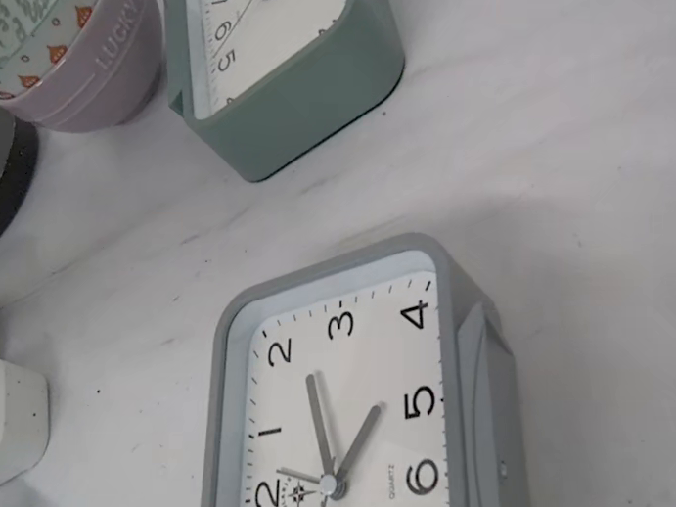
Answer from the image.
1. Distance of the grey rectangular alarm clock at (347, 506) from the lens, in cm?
Approximately 19.9 centimeters.
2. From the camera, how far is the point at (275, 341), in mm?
The depth is 244 millimeters.
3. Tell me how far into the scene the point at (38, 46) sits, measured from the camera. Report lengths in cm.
About 35.6 centimeters from the camera.
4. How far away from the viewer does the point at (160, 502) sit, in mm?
Close to 281 millimeters.
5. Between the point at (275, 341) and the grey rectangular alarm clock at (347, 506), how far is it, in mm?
About 68 millimeters, straight-line.
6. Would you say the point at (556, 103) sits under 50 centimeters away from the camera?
Yes
